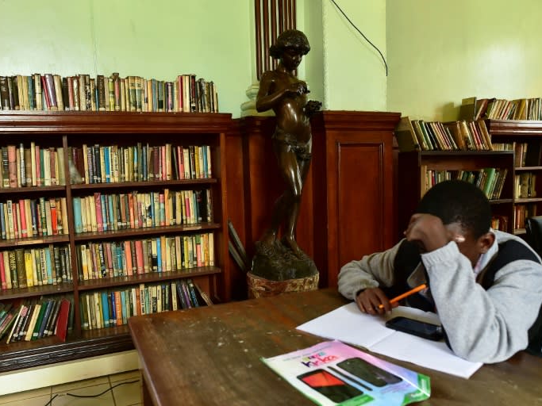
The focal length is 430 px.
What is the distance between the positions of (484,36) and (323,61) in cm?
201

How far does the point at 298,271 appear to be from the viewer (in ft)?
8.00

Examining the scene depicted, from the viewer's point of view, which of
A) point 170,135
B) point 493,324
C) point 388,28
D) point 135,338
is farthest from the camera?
point 388,28

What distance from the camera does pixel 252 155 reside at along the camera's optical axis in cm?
295

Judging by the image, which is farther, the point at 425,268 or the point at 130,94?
the point at 130,94

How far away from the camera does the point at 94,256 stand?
245cm

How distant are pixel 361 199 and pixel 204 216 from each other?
1110 millimetres

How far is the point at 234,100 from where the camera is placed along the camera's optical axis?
3.09 meters

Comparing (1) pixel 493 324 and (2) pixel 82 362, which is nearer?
(1) pixel 493 324

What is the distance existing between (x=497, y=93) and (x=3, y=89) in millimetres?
4119

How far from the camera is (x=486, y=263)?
951 mm

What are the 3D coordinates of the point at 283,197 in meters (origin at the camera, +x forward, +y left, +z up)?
(2.57, -0.08, 0.03)

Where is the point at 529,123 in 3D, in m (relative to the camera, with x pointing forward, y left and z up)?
(3.73, -2.21, 0.68)

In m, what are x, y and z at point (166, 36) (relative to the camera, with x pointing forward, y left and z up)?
(2.85, 0.70, 1.12)

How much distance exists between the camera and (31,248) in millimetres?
2370

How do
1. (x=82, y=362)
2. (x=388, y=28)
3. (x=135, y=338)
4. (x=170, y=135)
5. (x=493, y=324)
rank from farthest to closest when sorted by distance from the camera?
(x=388, y=28) > (x=170, y=135) > (x=82, y=362) > (x=135, y=338) > (x=493, y=324)

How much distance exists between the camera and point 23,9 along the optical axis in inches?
99.1

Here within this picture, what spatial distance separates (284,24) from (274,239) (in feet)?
5.20

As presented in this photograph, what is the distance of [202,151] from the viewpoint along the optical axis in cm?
267

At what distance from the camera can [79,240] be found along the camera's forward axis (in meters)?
2.48

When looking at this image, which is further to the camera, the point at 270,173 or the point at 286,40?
the point at 270,173

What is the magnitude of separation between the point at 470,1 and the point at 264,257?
3184 millimetres

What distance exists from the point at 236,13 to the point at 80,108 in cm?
136
